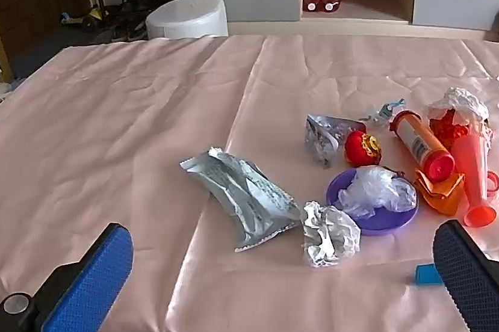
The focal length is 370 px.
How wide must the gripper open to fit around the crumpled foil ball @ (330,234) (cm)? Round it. Approximately 4 cm.
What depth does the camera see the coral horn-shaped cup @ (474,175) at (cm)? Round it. Approximately 29 cm.
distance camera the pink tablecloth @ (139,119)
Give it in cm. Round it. Approximately 44 cm.
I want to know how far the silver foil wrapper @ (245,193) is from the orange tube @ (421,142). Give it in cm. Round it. Approximately 16 cm.
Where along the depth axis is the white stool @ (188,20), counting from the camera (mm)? Approximately 1276 mm.
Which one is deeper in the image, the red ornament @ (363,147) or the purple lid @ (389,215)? The red ornament.
